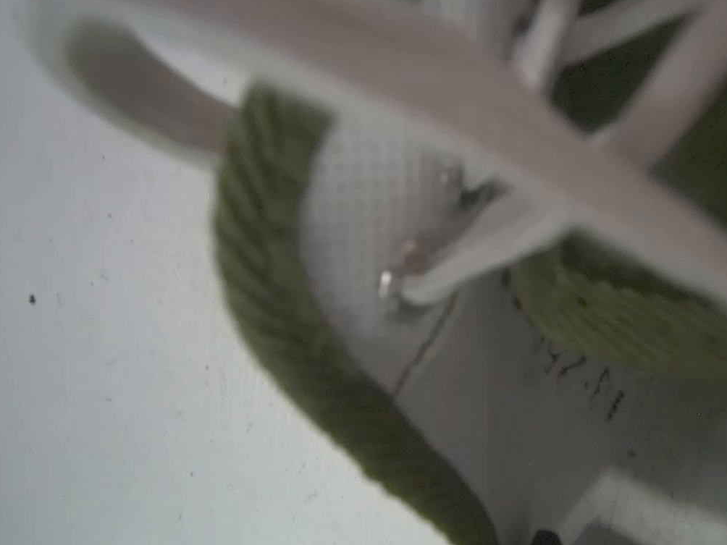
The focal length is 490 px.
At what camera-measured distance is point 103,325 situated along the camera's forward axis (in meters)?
0.209

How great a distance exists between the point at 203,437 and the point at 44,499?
4.24 inches

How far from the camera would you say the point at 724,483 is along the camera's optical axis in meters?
0.103

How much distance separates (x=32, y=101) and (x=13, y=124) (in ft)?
0.046

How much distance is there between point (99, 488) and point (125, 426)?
0.037 meters

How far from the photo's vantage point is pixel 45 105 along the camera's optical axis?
201 mm

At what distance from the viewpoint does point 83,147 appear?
0.196 metres

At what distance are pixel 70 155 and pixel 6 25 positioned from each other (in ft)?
0.158

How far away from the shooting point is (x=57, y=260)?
0.702 feet

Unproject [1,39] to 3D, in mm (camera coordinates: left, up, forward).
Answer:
(126, 79, 206)

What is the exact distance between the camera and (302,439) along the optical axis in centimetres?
17.0

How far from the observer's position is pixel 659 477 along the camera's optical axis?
0.362 ft

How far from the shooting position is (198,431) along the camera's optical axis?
19.5 centimetres

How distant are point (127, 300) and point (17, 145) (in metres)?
0.070

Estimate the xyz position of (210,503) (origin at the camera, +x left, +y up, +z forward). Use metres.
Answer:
(0.055, -0.082, 0.199)

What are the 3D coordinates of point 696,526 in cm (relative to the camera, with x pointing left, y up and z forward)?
(-8.4, -6.0, 10.8)

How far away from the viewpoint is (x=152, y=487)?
214 mm

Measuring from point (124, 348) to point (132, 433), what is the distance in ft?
0.108
